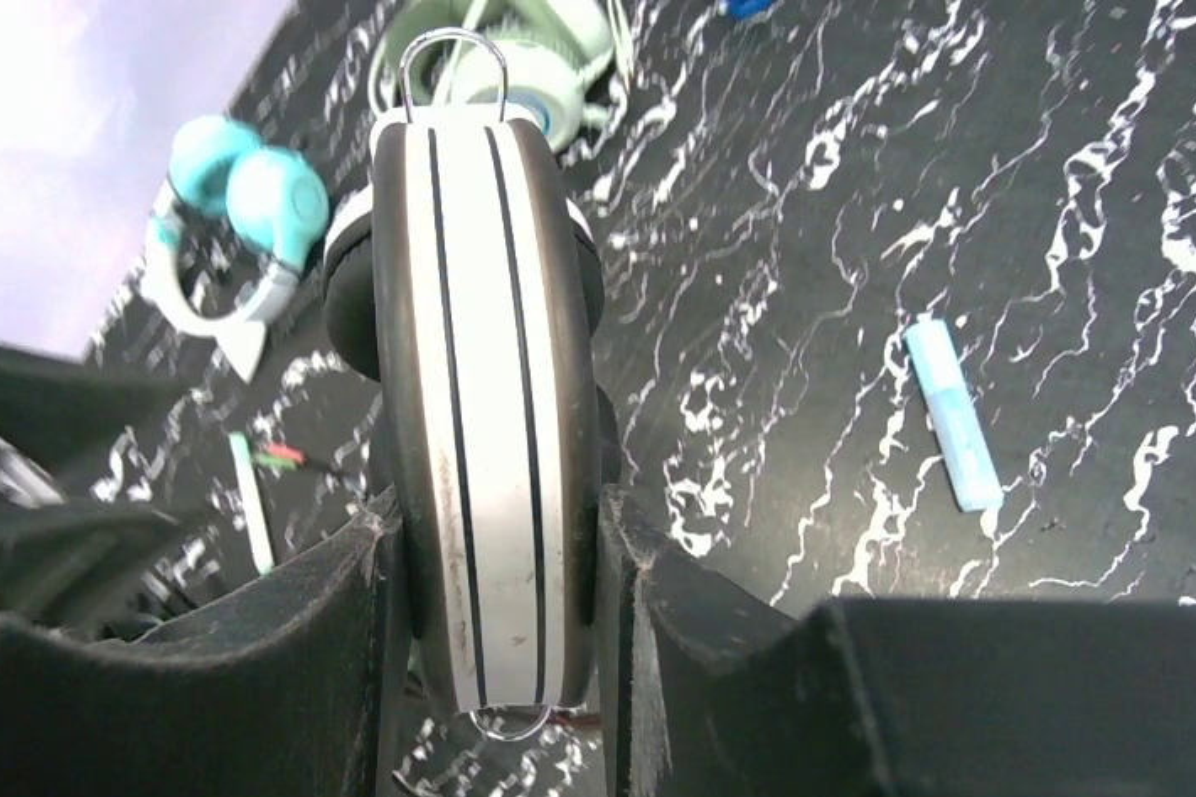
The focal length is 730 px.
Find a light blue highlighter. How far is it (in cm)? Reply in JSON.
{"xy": [927, 336], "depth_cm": 44.8}
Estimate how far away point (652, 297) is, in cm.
53.1
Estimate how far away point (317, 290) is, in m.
0.65
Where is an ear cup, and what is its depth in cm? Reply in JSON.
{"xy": [213, 142], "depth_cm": 62.3}
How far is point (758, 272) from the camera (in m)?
0.51
